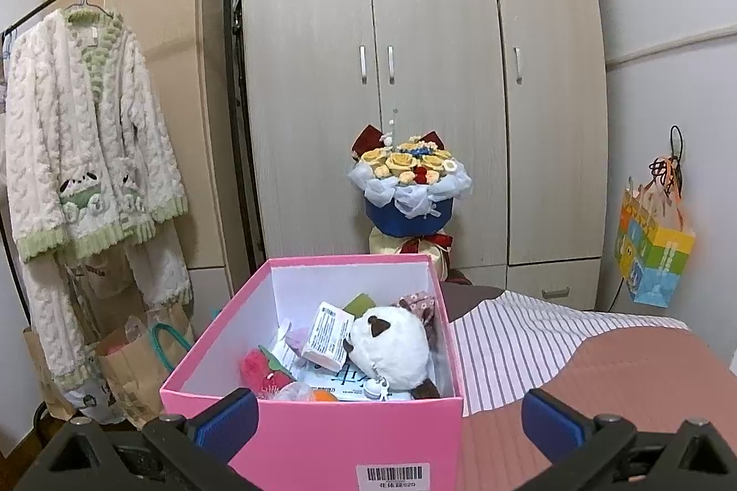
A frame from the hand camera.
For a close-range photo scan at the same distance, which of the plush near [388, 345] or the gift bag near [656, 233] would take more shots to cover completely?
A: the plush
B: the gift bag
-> B
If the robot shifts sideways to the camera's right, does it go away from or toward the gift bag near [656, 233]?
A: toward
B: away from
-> A
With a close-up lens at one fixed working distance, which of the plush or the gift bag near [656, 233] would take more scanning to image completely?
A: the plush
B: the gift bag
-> B
